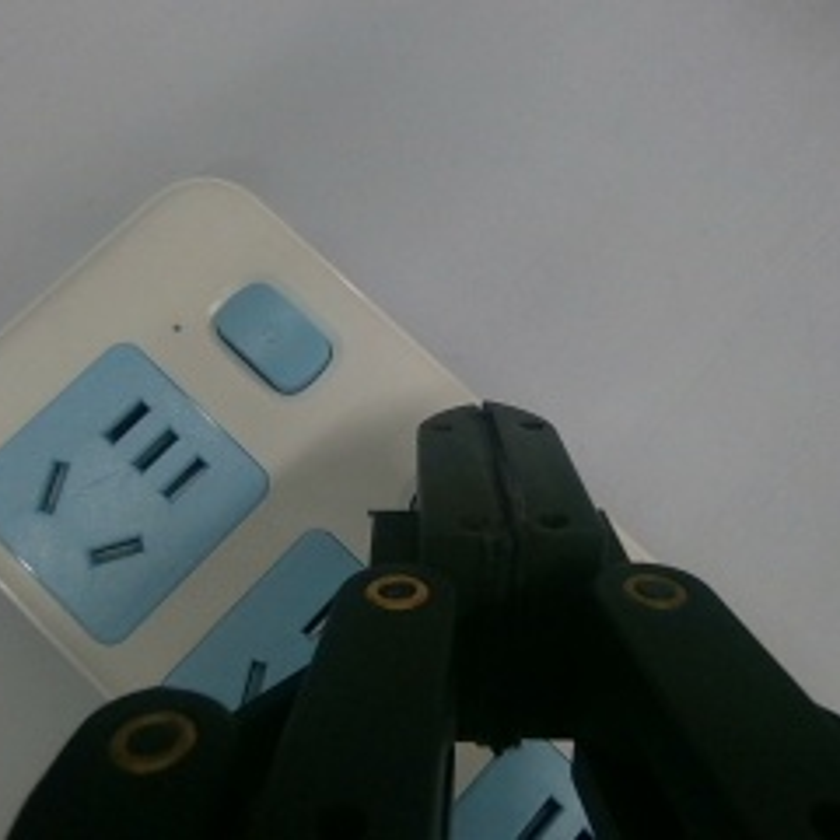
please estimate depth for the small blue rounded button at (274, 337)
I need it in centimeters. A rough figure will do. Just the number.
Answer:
12
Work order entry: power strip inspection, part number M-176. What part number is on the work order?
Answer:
The part number on the work order is M-176.
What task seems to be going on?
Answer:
Possibly operating a power strip
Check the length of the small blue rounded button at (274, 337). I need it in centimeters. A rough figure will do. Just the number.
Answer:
2
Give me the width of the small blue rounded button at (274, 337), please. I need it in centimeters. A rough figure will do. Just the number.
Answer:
1
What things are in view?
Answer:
Power strip, black gripper, pale surface
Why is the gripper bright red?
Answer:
The gripper isn't red; it is black.
